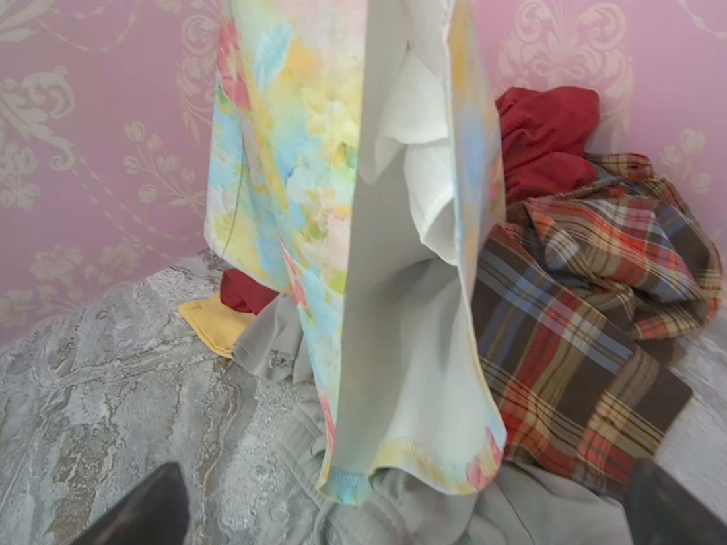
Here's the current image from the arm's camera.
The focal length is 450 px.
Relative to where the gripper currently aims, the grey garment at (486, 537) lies 5.5 centimetres right and 20.0 centimetres down.
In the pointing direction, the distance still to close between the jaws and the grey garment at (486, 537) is 10.7 centimetres.
